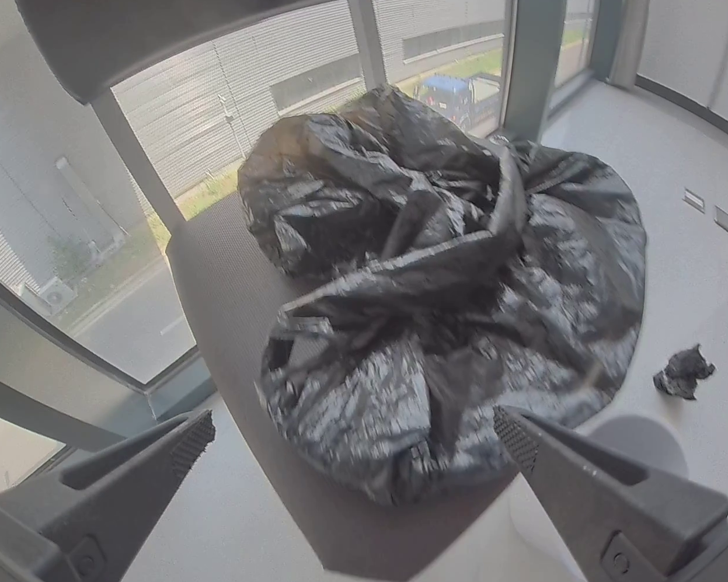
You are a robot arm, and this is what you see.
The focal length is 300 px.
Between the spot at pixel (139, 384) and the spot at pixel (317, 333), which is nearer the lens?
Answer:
The spot at pixel (317, 333)
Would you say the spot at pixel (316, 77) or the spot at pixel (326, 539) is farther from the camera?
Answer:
The spot at pixel (316, 77)
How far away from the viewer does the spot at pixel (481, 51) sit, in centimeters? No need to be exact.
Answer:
Approximately 73cm
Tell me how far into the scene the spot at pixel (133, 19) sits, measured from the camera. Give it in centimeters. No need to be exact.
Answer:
Approximately 15cm
